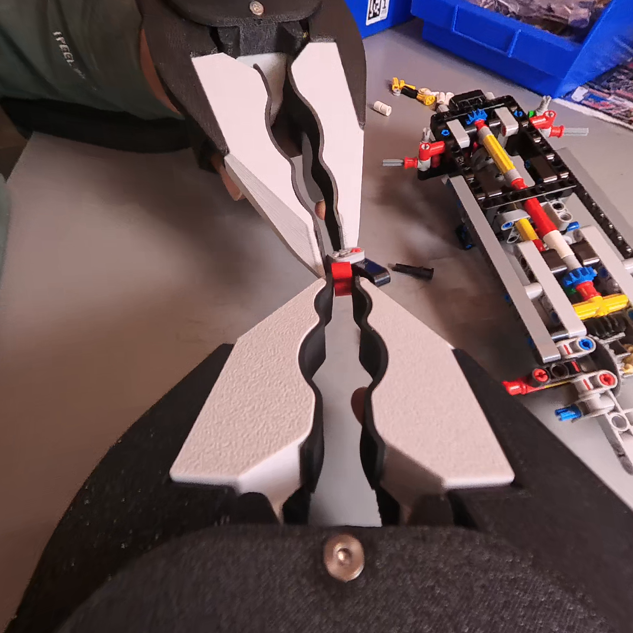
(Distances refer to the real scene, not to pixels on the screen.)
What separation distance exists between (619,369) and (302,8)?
204mm

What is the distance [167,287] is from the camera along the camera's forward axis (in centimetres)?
21.7

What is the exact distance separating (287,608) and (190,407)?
1.78 inches

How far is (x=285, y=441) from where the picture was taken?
0.231ft

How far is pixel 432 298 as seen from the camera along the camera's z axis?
20.7 cm

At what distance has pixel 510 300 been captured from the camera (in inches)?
6.29

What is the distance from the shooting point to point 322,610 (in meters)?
0.04

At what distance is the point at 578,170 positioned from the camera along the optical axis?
7.16 inches

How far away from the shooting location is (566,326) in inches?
5.76

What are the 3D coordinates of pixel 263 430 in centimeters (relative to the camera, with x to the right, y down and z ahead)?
(-1.0, 2.4, 7.3)

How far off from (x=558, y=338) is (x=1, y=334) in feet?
0.92

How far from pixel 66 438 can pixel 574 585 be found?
19.4 centimetres

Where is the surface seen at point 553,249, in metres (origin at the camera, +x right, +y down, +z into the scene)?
(0.121, -0.034, 0.166)

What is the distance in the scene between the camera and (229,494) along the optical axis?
0.06 meters

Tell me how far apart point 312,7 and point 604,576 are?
206mm

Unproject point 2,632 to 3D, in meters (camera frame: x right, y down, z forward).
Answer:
(-0.109, 0.111, 0.135)

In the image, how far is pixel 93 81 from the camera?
10.42 inches

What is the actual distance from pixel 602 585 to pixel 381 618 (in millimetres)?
33
